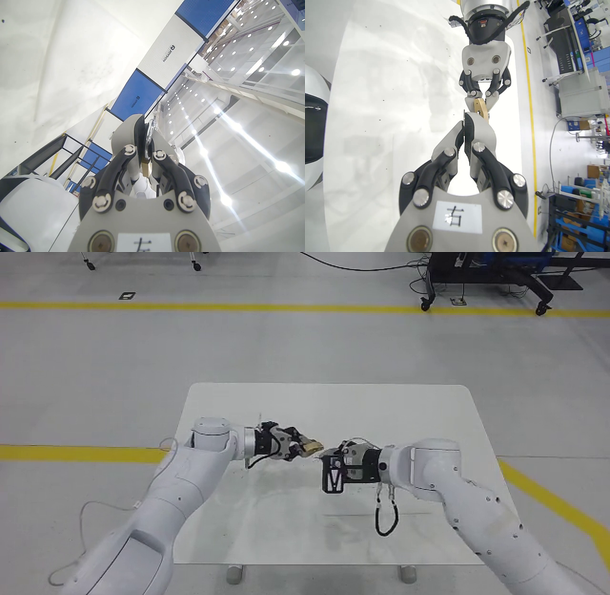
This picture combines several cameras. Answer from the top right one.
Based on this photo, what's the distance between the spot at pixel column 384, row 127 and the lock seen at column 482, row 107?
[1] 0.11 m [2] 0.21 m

[2] 0.21 m

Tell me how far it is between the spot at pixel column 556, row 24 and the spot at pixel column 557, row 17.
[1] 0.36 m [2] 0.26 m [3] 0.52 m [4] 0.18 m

[2] 0.26 m

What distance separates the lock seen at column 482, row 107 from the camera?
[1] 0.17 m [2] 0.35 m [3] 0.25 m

[1] 0.17 m

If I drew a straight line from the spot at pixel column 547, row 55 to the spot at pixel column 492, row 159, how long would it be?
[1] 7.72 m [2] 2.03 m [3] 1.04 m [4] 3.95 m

[4] 3.95 m

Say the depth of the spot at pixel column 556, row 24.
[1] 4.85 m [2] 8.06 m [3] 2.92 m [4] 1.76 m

[3] 2.92 m

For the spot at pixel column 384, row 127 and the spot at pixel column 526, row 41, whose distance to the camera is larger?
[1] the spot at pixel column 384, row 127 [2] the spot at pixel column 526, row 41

[2] the spot at pixel column 526, row 41

